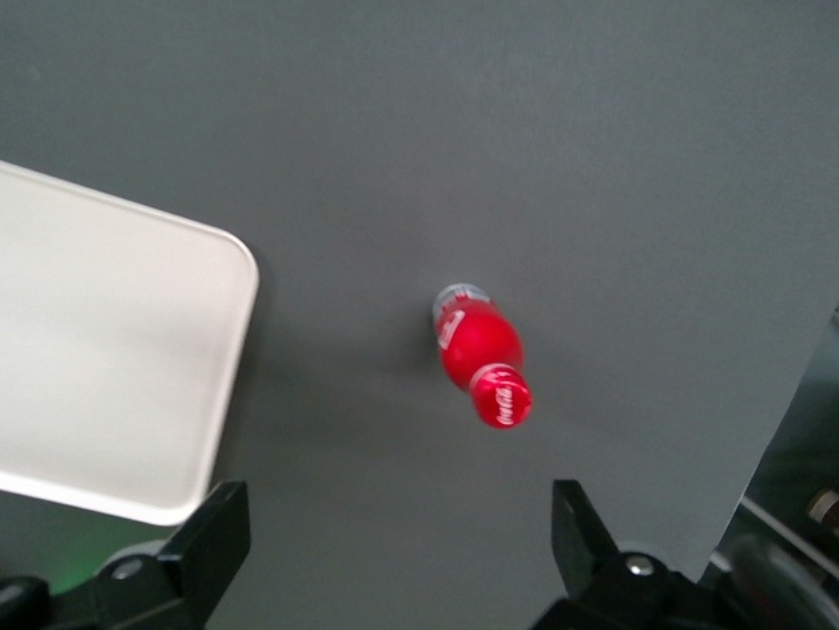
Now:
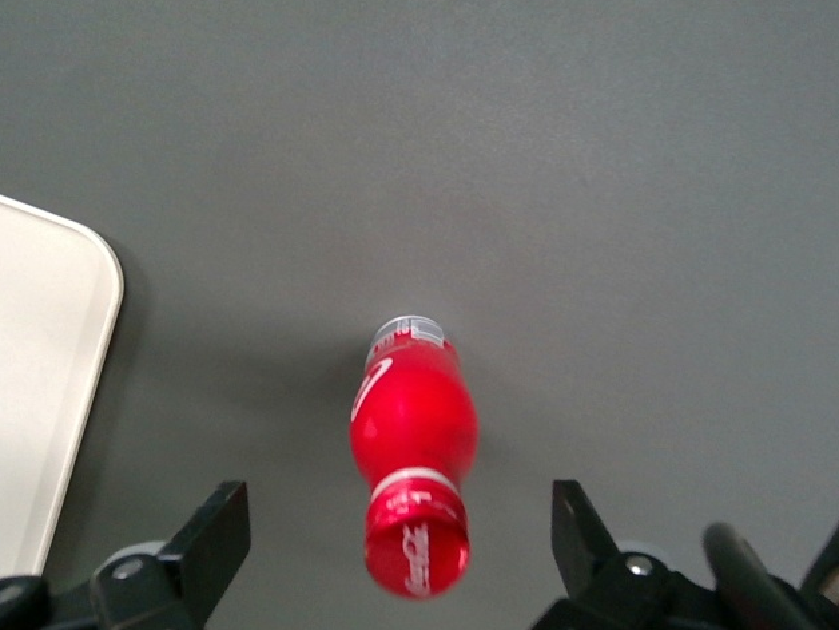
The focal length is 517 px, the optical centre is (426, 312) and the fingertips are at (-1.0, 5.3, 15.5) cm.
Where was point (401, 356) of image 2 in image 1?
[467, 309]
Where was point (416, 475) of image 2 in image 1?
[496, 367]
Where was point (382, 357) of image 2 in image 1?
[453, 311]
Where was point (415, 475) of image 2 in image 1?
[495, 367]
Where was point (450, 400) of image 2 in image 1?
[504, 332]
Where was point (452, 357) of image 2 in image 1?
[497, 310]
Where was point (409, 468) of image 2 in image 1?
[490, 365]
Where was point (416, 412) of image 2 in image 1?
[486, 339]
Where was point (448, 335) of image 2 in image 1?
[490, 296]
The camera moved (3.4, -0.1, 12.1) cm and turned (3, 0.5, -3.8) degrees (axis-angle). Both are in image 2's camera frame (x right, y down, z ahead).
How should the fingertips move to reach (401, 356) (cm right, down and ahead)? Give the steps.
Same point in image 1: (467, 309)
Lens distortion: small
With the camera's turn undone = (467, 309) rotated by (-3, -0.5, 3.8) degrees = (462, 339)
Parallax in x = 462 - 401 = 61 px
Pixels from centre = 462 - 426 = 36 px
Depth = (focal length * move right - pixels from centre * move ahead) / parallax = (517 * 3.4 - 36 * 12.1) / 61 = (1757.8 - 435.6) / 61 = 1322.2 / 61 = 21.7 cm
Right of the camera = (x - centre x) * depth / focal length = (401 - 426) * 21.7 / 517 = -1.0 cm
Down from the camera = (y - centre y) * depth / focal length = (356 - 312) * 21.7 / 517 = 1.8 cm
Offset = (right, down, depth) - fingertips = (-1.0, 1.8, 21.7) - (-1.0, 5.3, 15.5) = (0.0, -3.5, 6.2) cm
Between the fingers? no
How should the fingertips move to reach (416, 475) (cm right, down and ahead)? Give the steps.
Same point in image 1: (496, 367)
Lens distortion: small
With the camera's turn undone = (496, 367) rotated by (-3, -0.5, 3.8) degrees = (487, 399)
Parallax in y = 399 - 475 = -76 px
Pixels from centre = 399 - 312 = 87 px
Depth = (focal length * move down - pixels from centre * move ahead) / parallax = (517 * (-0.1) - 87 * 12.1) / (-76) = (-51.7 - 1052.7) / (-76) = -1104.4 / (-76) = 14.5 cm
Right of the camera = (x - centre x) * depth / focal length = (416 - 426) * 14.5 / 517 = -0.3 cm
Down from the camera = (y - centre y) * depth / focal length = (475 - 312) * 14.5 / 517 = 4.6 cm
Offset = (right, down, depth) - fingertips = (-0.3, 4.6, 14.5) - (-1.0, 5.3, 15.5) = (0.7, -0.7, -1.0) cm
Between the fingers? yes
